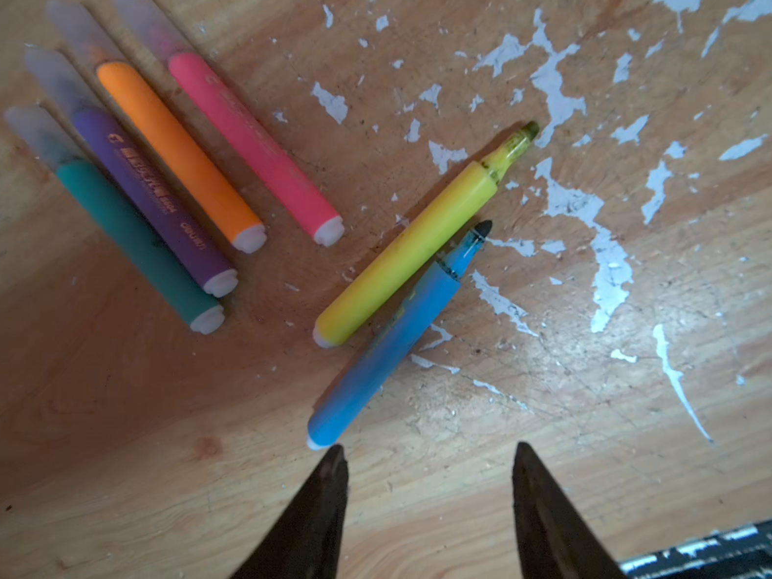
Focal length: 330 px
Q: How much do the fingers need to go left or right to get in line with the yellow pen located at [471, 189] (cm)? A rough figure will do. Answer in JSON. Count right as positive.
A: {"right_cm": 2}
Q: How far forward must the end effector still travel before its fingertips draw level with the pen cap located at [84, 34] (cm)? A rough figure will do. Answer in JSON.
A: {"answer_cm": 12}
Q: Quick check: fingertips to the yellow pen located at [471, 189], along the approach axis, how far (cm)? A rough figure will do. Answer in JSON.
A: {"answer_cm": 7}
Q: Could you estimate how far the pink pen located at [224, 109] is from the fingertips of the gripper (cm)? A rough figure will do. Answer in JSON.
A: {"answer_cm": 15}
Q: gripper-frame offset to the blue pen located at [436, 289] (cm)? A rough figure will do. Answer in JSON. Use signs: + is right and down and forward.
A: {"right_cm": 1, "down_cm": -2, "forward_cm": 6}
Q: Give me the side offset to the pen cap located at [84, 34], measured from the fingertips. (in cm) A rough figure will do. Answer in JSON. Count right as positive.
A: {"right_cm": -15}
